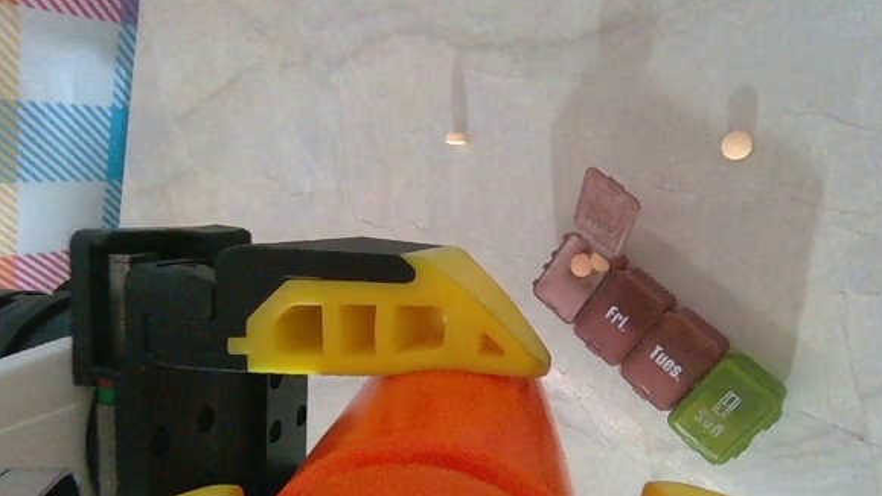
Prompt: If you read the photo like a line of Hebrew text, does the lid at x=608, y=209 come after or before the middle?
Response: Before

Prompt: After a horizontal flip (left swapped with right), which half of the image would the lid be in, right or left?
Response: Left

